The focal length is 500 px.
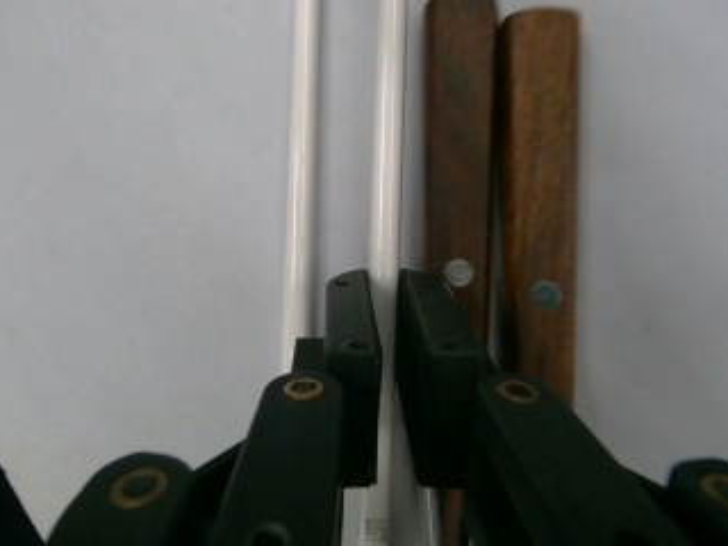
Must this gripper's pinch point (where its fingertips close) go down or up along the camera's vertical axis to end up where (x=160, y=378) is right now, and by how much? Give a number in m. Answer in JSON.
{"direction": "down", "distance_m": 0.020}

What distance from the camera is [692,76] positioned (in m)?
0.112

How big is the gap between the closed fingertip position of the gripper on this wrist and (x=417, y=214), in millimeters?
24

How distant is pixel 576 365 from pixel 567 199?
3.7 cm

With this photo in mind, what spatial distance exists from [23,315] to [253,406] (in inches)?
2.58

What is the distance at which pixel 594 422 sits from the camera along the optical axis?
0.113 metres

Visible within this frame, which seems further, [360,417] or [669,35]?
[669,35]

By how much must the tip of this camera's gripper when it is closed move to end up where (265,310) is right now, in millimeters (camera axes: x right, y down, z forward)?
(-25, 2, 5)

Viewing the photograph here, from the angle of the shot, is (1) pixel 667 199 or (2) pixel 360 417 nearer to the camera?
(2) pixel 360 417

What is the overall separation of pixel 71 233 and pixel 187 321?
39 mm

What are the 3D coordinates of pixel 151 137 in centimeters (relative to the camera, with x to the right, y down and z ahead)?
(-5.4, -3.4, 12.1)

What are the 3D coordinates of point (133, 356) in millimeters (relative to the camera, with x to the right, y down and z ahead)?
(-58, 21, 120)

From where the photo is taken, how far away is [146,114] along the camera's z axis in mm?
121

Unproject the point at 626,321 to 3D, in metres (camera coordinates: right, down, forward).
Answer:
(0.058, 0.011, 0.113)

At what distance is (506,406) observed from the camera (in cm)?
6.4

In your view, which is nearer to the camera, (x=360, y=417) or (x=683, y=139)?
(x=360, y=417)

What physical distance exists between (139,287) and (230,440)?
0.044 meters

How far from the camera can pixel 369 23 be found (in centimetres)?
11.7

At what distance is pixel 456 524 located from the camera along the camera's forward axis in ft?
0.293

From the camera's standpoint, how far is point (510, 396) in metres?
0.066

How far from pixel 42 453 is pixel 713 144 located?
0.175 meters

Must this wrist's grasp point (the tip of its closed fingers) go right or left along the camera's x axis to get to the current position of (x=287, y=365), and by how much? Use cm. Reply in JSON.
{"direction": "left", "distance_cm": 1.9}

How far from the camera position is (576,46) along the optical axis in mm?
105

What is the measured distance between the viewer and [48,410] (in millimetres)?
121

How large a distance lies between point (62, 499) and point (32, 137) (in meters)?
0.094
